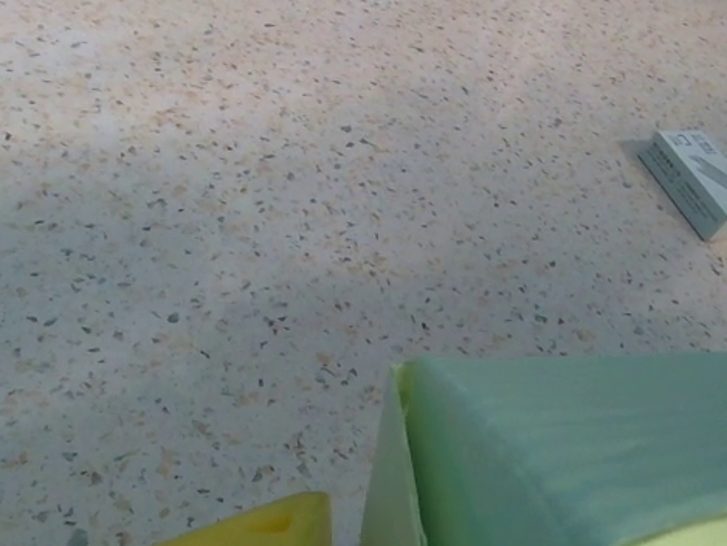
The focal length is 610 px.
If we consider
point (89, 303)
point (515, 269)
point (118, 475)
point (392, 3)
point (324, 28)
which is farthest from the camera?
point (392, 3)

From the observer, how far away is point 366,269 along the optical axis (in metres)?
0.202

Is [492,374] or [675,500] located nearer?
[675,500]

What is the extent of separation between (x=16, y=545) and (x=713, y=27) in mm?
480

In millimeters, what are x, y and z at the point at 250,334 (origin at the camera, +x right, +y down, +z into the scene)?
(-33, 18, 176)

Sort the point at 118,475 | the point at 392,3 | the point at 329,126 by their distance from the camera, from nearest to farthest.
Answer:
the point at 118,475 → the point at 329,126 → the point at 392,3

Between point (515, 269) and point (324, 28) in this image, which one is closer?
point (515, 269)

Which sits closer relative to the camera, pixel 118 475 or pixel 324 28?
pixel 118 475

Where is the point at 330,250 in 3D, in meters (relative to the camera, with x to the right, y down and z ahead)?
(-0.011, -0.007, 0.204)

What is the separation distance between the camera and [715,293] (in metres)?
0.243

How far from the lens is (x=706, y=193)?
259 mm

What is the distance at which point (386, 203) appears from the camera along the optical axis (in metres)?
0.224

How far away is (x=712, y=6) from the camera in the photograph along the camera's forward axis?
1.425 feet

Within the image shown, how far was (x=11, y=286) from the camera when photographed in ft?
0.543

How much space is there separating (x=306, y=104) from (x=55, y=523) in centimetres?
17.4

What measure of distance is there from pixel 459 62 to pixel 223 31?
0.112 metres

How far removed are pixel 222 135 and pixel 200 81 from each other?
0.102 ft

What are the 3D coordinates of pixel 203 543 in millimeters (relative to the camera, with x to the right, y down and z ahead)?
(-19, 33, 72)

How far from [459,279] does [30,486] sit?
0.141 meters

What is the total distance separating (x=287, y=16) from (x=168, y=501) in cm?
22.1

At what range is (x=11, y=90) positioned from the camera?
20.9 cm

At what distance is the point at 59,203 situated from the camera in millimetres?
186

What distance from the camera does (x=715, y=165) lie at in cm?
27.2
